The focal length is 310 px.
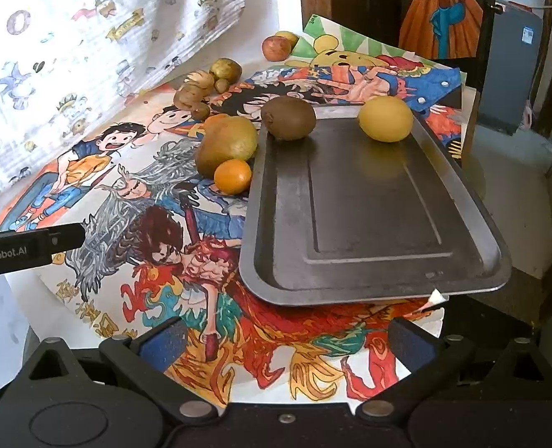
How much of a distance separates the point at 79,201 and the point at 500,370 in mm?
388

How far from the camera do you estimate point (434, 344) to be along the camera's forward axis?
82mm

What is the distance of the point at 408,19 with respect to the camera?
0.77m

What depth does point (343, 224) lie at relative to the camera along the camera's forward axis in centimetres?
24.9

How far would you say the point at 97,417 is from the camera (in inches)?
1.77

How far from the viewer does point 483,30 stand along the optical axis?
0.95 meters

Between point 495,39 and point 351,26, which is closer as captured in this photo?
point 351,26

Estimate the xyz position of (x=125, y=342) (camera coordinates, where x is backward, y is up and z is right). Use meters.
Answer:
(-0.083, -0.036, -0.047)

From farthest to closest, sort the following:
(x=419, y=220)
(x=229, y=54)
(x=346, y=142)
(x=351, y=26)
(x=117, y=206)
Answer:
(x=351, y=26) → (x=229, y=54) → (x=346, y=142) → (x=117, y=206) → (x=419, y=220)

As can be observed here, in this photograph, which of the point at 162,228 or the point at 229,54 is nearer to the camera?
the point at 162,228

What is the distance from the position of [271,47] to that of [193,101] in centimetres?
26.7

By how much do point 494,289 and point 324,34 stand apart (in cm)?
65.4

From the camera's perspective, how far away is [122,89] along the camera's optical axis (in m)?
0.41

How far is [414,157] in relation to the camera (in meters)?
0.31

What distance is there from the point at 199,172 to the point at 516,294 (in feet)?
3.50

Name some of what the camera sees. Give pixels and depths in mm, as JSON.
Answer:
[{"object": "pear", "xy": [226, 144], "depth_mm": 290}, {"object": "small orange", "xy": [233, 177], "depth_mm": 278}, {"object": "grey metal tray", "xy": [367, 216], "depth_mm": 252}, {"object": "kiwi", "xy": [288, 117], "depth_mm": 324}, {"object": "lemon", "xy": [385, 118], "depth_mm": 305}]

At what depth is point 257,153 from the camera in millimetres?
318

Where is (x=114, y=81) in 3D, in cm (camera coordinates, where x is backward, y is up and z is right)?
(-38.7, 21.8, -24.3)
